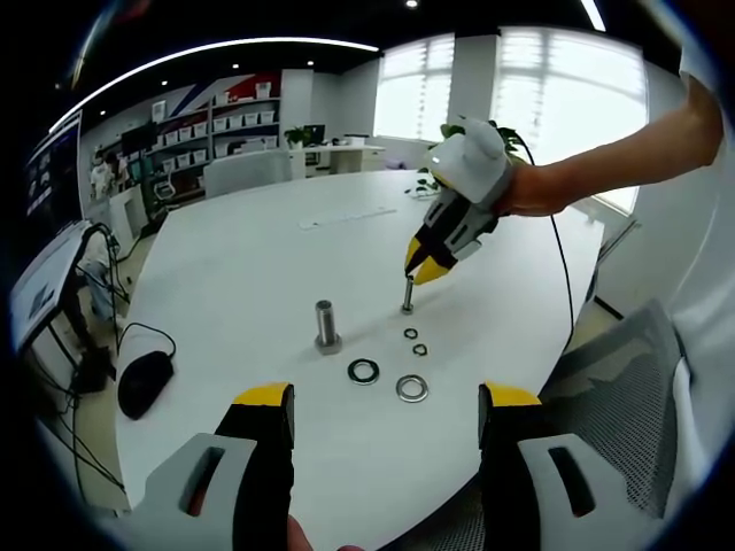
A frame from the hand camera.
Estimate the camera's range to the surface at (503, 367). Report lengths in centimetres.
27.2 centimetres.
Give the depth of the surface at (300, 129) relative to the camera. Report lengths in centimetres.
266.9 centimetres.
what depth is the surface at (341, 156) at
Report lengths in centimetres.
314.8 centimetres.
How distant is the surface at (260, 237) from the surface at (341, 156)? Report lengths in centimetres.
311.1 centimetres.
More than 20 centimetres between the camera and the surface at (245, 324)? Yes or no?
Yes.
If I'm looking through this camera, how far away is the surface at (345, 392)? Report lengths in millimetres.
241 millimetres.
